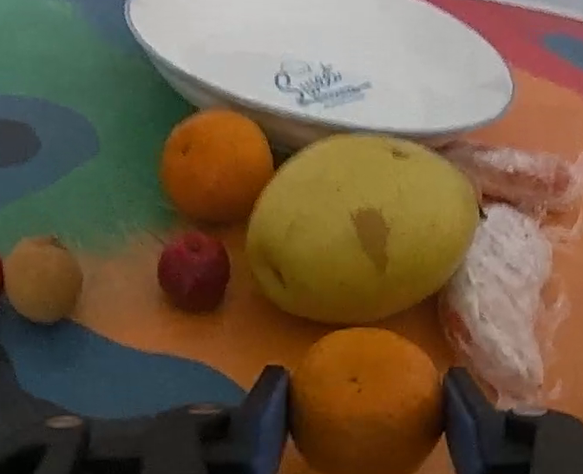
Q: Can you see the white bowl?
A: Yep
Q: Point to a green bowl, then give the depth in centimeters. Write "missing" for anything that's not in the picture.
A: missing
